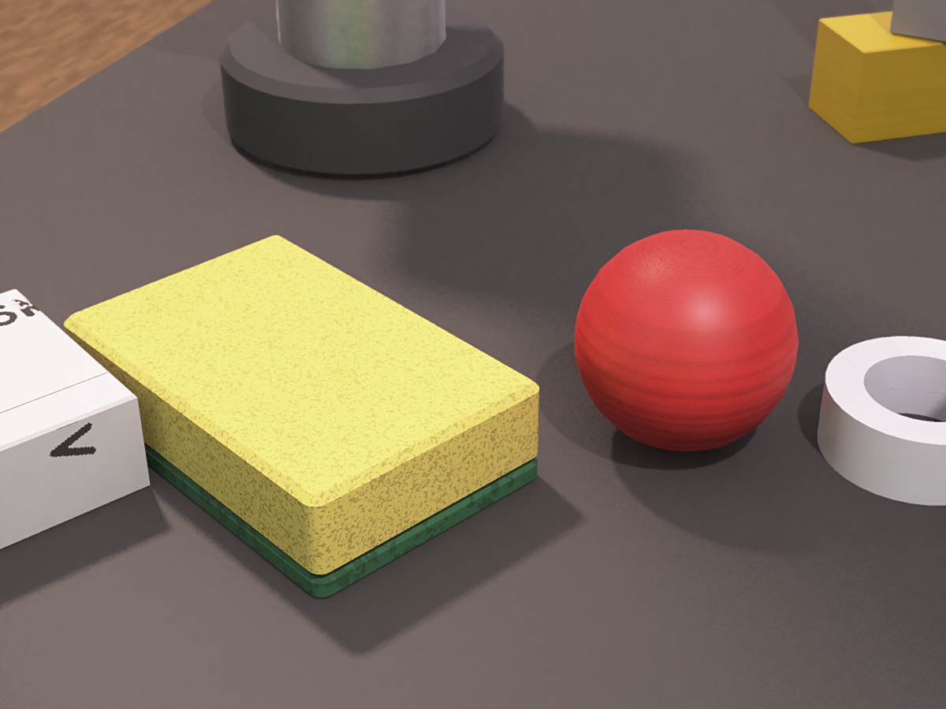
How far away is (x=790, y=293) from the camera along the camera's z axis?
48.1cm

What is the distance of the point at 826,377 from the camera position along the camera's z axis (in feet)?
1.33

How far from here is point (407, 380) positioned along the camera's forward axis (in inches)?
15.15

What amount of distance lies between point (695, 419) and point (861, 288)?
0.423 ft

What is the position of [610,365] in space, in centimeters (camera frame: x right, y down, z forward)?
(3.5, 0.3, 38.3)

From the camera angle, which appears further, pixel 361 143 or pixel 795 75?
pixel 795 75

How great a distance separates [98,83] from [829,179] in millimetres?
300

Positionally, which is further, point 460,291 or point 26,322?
point 460,291

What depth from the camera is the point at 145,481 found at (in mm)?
395

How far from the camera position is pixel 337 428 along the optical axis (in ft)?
1.20

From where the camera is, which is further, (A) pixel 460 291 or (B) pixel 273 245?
(A) pixel 460 291

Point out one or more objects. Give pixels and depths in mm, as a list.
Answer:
- sponge (313,409): 374 mm

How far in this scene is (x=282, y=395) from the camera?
1.243ft

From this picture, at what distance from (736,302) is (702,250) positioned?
17mm

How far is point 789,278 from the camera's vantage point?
48.9 centimetres

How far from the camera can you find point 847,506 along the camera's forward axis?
15.30 inches

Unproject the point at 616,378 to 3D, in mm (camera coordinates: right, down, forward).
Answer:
(36, 6, 383)

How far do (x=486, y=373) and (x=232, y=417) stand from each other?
0.07 m
